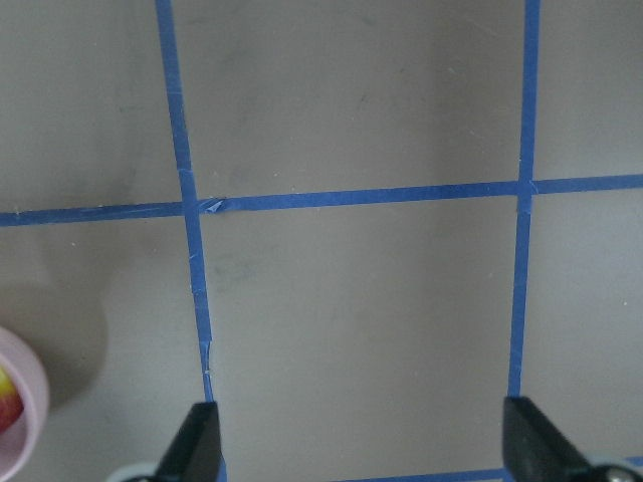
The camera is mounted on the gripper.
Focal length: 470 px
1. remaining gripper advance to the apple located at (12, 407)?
Approx. 0.15 meters.
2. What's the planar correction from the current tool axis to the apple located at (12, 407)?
Left by 0.23 meters; down by 0.07 meters.
